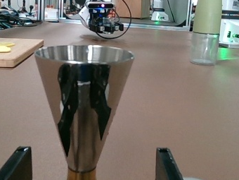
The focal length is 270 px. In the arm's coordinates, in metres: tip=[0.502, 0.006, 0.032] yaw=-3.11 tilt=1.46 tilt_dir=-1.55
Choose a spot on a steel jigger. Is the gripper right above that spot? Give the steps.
Steel jigger: pixel (83, 114)
Where the gripper would land: (94, 157)
Error right in the image: about -0.003 m
Error up in the image: about -0.043 m (measured parallel to the ground, though from here the point appears above the landing spot)
Image right, in the arm's axes = (cos(yaw), sin(yaw)) = (cos(-3.11), sin(-3.11)) = (-1.000, -0.032)
Image up, in the arm's axes = (-sin(yaw), cos(yaw)) = (0.032, -1.000)
Move = error right * image right + error up * image up = -0.003 * (-1.000, -0.032) + (-0.043) * (0.032, -1.000) = (0.002, 0.043) m
Goal = tip + move = (0.502, 0.006) + (0.002, 0.043) = (0.504, 0.049) m
Length of the move = sqrt(0.002^2 + 0.043^2) = 0.043 m
Lined up (within 0.02 m)? 0.043 >= 0.02, so no
